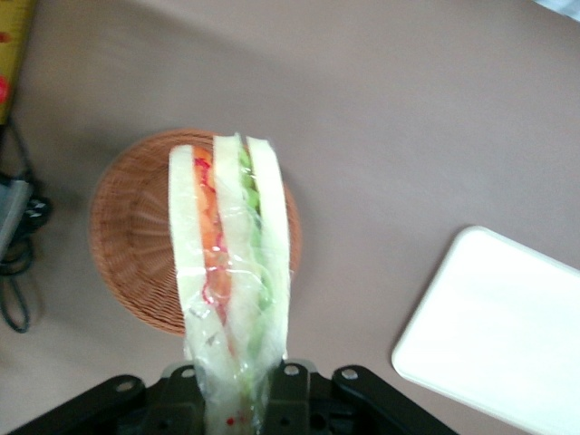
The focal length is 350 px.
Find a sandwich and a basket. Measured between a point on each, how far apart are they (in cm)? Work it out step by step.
Sandwich: at (234, 272), depth ≈ 12.7 cm
Basket: at (136, 245), depth ≈ 53.2 cm
Offset across the image ≈ 21.7 cm
Depth offset = 53.2 - 12.7 = 40.5 cm
Distance = sqrt(offset across the image^2 + depth offset^2) = sqrt(21.7^2 + 40.5^2) = 45.9 cm
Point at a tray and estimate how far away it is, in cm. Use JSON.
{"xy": [498, 335], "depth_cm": 55.2}
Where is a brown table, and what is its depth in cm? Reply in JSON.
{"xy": [408, 109], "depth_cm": 49.9}
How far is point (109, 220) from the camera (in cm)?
50.0
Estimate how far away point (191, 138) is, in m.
0.46
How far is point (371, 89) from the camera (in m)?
0.50
